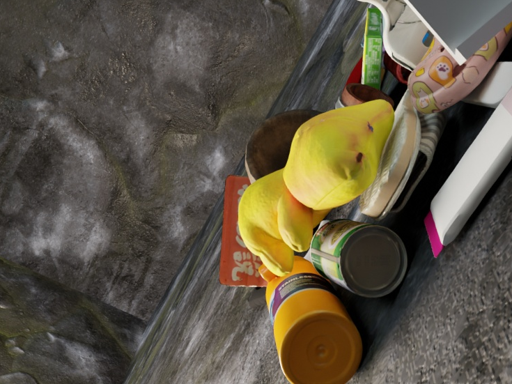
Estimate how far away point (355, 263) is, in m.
0.598
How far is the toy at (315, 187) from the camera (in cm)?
63.7
